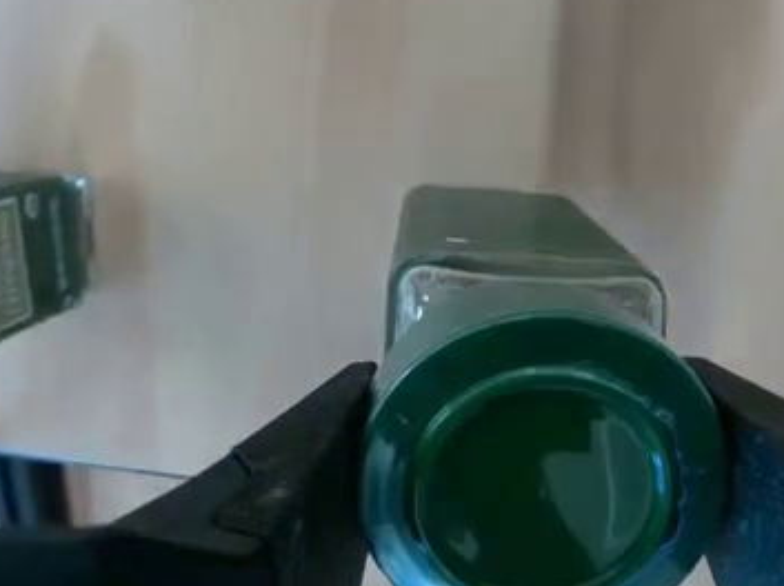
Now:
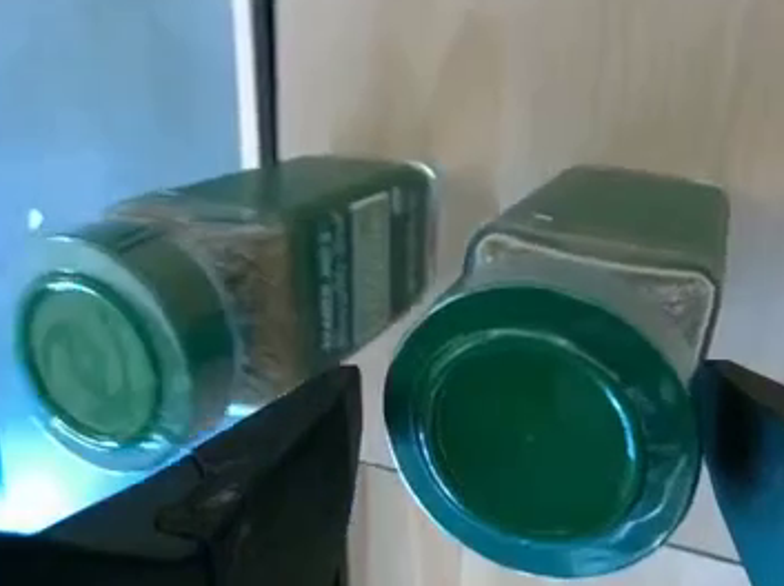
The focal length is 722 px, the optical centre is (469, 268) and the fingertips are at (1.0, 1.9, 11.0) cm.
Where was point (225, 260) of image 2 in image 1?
out of view
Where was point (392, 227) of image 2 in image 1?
[25, 229]
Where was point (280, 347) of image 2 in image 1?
out of view
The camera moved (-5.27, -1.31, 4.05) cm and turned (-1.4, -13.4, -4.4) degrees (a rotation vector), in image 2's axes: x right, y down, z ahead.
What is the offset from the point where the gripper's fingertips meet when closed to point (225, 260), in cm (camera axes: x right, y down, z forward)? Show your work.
Same point in image 1: out of view, so can't triangulate
Depth by eye ~ 12.7 cm
Right of the camera = (x - centre x) * depth / focal length = (225 - 469) * 12.7 / 722 = -4.3 cm
Down from the camera = (y - centre y) * depth / focal length = (260 - 268) * 12.7 / 722 = -0.1 cm
Offset = (right, down, depth) - fingertips = (-4.3, -0.1, 12.7) - (1.0, 1.9, 11.0) = (-5.3, -2.0, 1.7) cm
Would the fingertips close on that exact spot? no
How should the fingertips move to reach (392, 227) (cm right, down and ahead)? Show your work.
Same point in image 1: (25, 229)
Lens distortion: small
Corrected for the turn = (25, 229) rotated by (1.4, 13.4, 4.4) degrees = (235, 192)
Shift in x = 235 - 392 = -157 px
Pixels from centre = 235 - 469 = -234 px
Depth = (focal length * move right - pixels from centre * move ahead) / shift = (722 * (-5.27) - (-234) * 4.05) / (-157) = (-3804.94 - (-947.7)) / (-157) = -2857.24 / (-157) = 18.2 cm
Right of the camera = (x - centre x) * depth / focal length = (392 - 469) * 18.2 / 722 = -1.9 cm
Down from the camera = (y - centre y) * depth / focal length = (227 - 268) * 18.2 / 722 = -1.0 cm
Offset = (right, down, depth) - fingertips = (-1.9, -1.0, 18.2) - (1.0, 1.9, 11.0) = (-2.9, -2.9, 7.2) cm
Would the fingertips close on that exact spot? no
